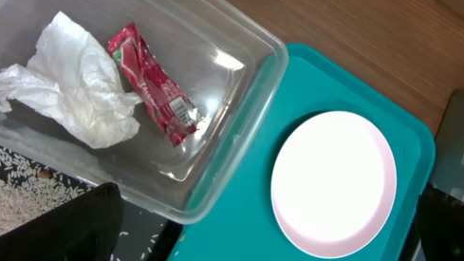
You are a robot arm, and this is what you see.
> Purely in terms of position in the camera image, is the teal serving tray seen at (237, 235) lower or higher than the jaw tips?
lower
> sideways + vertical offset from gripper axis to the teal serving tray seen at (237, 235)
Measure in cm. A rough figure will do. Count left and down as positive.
4, 25
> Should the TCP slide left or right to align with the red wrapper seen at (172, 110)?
left
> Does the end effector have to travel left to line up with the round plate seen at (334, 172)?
no
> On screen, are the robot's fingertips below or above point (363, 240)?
above
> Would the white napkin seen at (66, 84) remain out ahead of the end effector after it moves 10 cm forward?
yes
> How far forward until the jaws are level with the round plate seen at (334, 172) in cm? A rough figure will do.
26
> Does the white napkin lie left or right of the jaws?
left
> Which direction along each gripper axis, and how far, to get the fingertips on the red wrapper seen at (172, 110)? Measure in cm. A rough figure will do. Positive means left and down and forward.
10, 9, 21
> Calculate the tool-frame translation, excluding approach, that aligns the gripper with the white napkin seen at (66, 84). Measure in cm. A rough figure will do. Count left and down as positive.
19, 5
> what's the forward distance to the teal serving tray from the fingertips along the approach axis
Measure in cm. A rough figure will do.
18
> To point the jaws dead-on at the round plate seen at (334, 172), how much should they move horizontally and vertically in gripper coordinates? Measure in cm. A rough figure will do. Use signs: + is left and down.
-8, 21
